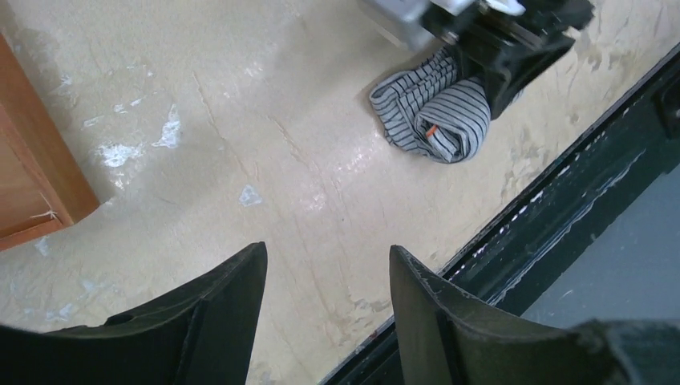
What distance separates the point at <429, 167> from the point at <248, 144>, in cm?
16 cm
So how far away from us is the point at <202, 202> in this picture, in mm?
254 mm
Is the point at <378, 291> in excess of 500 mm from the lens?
no
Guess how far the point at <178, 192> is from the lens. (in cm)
25 cm
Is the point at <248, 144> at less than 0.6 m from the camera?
yes
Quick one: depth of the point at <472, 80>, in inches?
11 in
